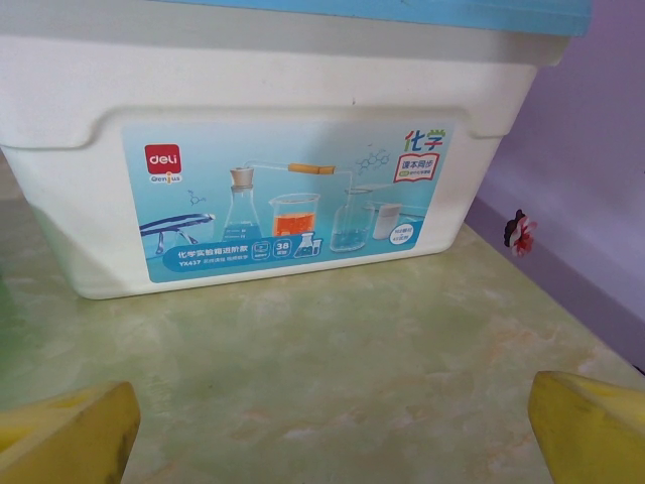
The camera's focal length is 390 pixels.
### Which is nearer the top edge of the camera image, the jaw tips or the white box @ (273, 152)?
The white box @ (273, 152) is nearer the top of the camera image than the jaw tips.

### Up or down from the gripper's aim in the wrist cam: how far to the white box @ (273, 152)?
Jog 2.9 cm up.

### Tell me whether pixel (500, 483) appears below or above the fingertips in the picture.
In the picture, pixel (500, 483) is below the fingertips.

